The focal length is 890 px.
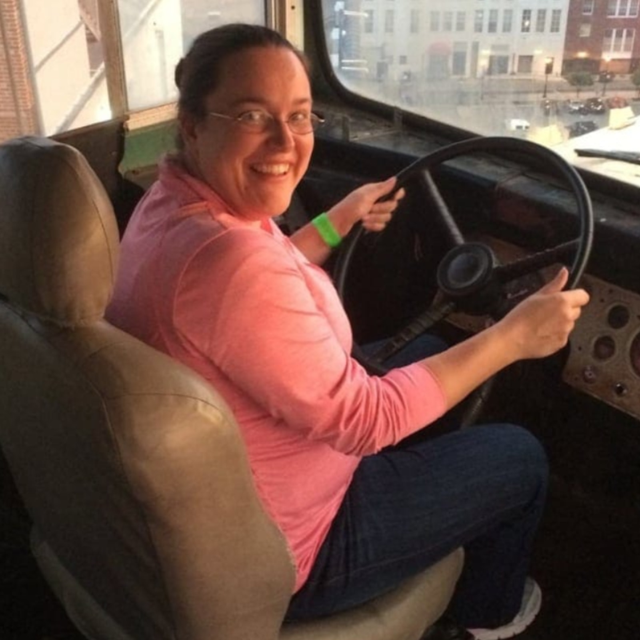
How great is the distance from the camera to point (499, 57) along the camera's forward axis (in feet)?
7.47

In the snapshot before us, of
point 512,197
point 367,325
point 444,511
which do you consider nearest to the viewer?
point 444,511

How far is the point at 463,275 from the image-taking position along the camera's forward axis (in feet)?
5.26

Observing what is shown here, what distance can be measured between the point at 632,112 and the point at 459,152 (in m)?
0.57

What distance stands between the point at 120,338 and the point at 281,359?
0.20 metres

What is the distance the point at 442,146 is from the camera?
238 cm

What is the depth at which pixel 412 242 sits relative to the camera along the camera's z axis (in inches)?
85.2

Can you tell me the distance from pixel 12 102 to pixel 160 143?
401 millimetres

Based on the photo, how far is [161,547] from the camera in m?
1.04

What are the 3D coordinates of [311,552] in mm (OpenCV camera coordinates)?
(-12, 342, 1307)

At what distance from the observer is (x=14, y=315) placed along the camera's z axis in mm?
1137

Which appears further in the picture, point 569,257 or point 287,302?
point 569,257

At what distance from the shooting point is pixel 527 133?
2250mm

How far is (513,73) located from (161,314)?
1448 mm

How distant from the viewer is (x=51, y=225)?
1.04 metres

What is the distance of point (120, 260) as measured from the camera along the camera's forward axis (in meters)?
1.25

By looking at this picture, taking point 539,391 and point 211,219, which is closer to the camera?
point 211,219

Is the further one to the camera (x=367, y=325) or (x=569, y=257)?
(x=367, y=325)

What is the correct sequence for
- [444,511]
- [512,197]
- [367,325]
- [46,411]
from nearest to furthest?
[46,411] < [444,511] < [512,197] < [367,325]

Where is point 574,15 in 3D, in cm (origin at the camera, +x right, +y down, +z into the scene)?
(59, -71, 206)

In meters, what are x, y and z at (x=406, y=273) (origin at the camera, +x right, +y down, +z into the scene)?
(0.21, -0.12, 2.20)

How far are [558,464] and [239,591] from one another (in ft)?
3.97

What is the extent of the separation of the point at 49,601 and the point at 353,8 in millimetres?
1766
